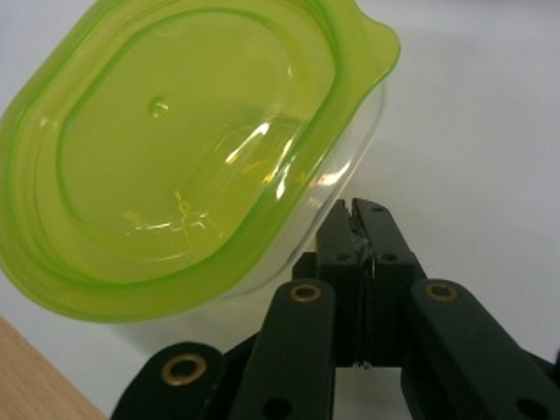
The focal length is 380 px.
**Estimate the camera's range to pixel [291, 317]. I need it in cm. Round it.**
7 cm

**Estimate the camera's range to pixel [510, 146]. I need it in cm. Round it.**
12 cm

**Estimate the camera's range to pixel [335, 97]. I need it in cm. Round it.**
15 cm

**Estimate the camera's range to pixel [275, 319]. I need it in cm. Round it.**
7 cm

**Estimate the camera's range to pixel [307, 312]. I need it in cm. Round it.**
7 cm

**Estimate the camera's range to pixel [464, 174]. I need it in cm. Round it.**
13 cm

